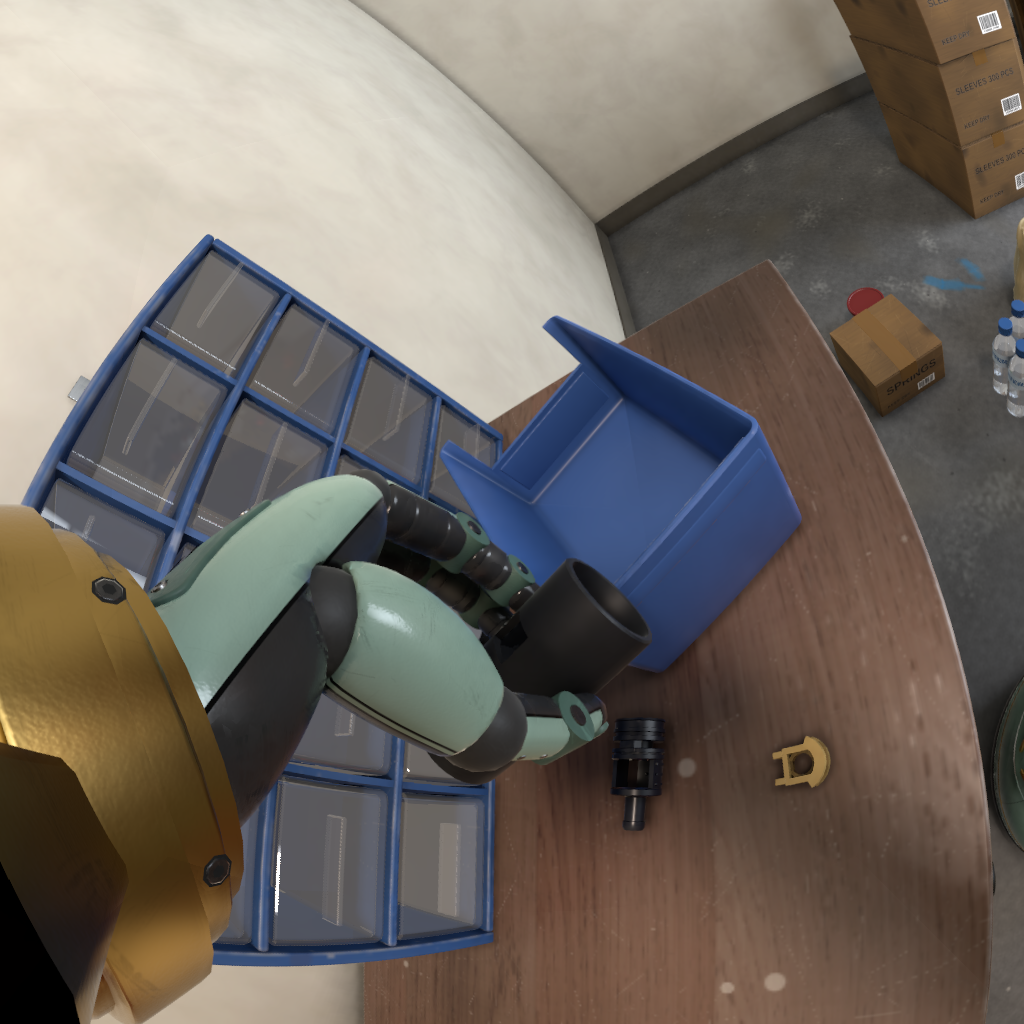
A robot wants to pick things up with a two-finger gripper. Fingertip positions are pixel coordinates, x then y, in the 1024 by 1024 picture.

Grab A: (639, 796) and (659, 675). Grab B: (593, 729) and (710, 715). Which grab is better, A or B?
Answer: B

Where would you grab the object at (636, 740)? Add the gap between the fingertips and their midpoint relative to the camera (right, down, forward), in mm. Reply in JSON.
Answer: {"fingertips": [[610, 763], [692, 753]], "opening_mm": 47, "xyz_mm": [70, 125, 230]}

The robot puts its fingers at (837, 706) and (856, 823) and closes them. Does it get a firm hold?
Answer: No

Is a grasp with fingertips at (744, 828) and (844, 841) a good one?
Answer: No

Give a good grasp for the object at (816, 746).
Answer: [[801, 811], [804, 713]]

